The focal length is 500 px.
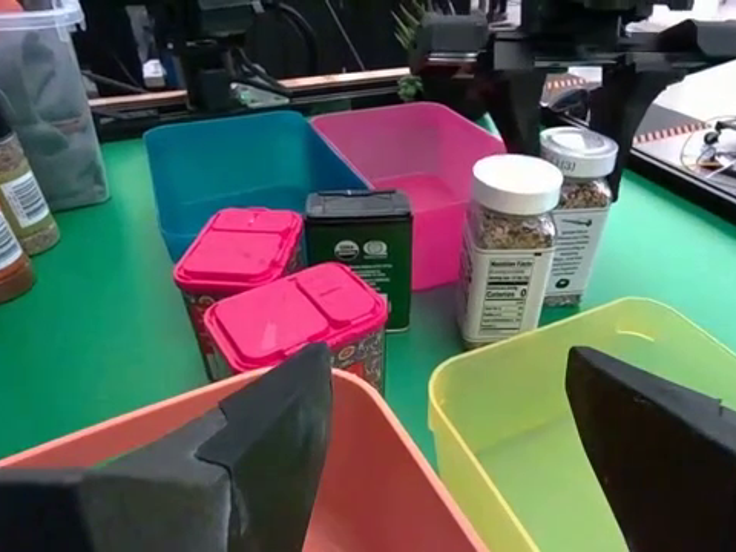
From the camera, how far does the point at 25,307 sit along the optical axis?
0.336 metres

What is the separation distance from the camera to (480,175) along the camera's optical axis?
0.783 ft

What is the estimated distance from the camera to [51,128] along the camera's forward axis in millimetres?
400

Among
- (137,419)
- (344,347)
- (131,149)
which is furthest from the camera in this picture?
(131,149)

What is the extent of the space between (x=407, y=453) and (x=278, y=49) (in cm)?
139.3

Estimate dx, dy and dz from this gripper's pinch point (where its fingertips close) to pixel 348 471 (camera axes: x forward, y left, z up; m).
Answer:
(0.079, 0.026, -0.054)

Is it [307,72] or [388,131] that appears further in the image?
[307,72]

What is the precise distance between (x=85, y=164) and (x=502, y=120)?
0.341 metres

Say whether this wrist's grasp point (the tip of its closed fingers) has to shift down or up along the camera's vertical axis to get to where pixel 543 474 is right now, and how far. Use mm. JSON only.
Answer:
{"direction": "down", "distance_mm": 72}

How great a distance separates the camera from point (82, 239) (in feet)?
1.316

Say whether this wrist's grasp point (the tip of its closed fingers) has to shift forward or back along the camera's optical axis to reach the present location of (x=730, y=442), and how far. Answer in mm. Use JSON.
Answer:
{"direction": "back", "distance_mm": 48}

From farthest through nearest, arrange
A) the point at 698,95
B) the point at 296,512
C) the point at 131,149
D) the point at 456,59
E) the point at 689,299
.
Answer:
the point at 698,95 > the point at 131,149 > the point at 689,299 > the point at 456,59 > the point at 296,512

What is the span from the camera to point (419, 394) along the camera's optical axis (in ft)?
0.871

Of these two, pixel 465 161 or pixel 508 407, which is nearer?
pixel 508 407

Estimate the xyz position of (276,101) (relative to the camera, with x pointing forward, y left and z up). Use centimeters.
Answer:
(61.2, 10.9, 21.0)

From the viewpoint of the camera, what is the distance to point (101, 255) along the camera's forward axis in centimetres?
38.5

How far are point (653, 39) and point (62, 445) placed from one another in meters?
0.328

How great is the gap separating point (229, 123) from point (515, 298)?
11.85 inches

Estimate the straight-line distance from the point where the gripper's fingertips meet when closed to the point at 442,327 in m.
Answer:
0.204

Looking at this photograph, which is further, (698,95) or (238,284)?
(698,95)

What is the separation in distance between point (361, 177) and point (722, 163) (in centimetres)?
286.0

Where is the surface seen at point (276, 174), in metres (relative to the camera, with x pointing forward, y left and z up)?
(0.463, 0.082, 0.093)

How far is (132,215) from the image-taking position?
0.433m

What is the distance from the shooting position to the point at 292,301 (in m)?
0.204

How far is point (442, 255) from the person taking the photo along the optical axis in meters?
0.326

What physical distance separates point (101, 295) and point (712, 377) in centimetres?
35.4

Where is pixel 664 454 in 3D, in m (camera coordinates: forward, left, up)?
(0.069, -0.043, -0.026)
